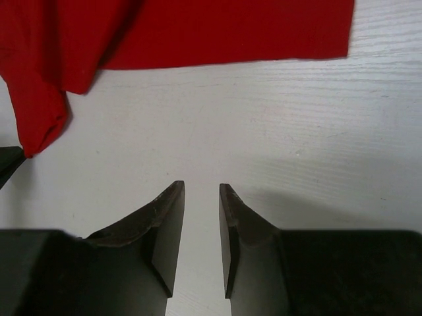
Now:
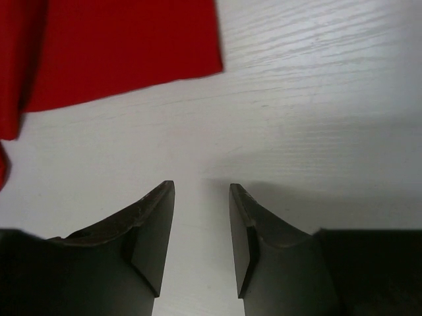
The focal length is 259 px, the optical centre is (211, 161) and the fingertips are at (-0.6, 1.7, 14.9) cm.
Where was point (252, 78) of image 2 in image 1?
[377, 67]
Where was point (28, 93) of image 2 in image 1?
[113, 50]
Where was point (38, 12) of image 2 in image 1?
out of view
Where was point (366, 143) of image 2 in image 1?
out of view
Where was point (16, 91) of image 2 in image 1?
[104, 46]
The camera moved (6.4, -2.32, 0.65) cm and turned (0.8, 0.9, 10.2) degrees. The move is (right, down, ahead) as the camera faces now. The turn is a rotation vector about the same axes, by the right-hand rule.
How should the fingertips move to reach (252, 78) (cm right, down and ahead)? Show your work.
Match in image 1: (377, 67)
Lens distortion: small
With the camera's turn undone = (377, 67) rotated by (-0.8, -0.9, -10.2) degrees = (352, 45)
Disparity in x = 352 - 252 = 100 px
Pixels from centre = 352 - 211 = 141 px
Depth = (focal length * move right - pixels from centre * move ahead) / disparity = (259 * 6.4 - 141 * 0.65) / 100 = (1657.6 - 91.65) / 100 = 1565.95 / 100 = 15.7 cm
Right of the camera = (x - centre x) * depth / focal length = (252 - 211) * 15.7 / 259 = 2.5 cm
Down from the camera = (y - centre y) * depth / focal length = (78 - 161) * 15.7 / 259 = -5.0 cm
From the fingertips = (right, down, depth) - fingertips = (2.5, -5.0, 15.7) - (-0.6, 1.7, 14.9) = (3.1, -6.7, 0.8) cm
Between the fingers? no
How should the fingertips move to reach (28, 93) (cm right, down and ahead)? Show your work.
Match in image 1: (113, 50)
Lens distortion: small
With the camera's turn undone = (113, 50) rotated by (-0.8, -0.9, -10.2) degrees = (91, 73)
Disparity in x = 91 - 28 = 63 px
Pixels from centre = 91 - 211 = -120 px
Depth = (focal length * move right - pixels from centre * move ahead) / disparity = (259 * 6.4 - (-120) * 0.65) / 63 = (1657.6 - (-78)) / 63 = 1735.6 / 63 = 27.5 cm
Right of the camera ≈ -19.6 cm
Down from the camera ≈ -7.5 cm
From the fingertips = (right, down, depth) - fingertips = (-19.6, -7.5, 27.5) - (-0.6, 1.7, 14.9) = (-19.0, -9.2, 12.6) cm
Between the fingers? no
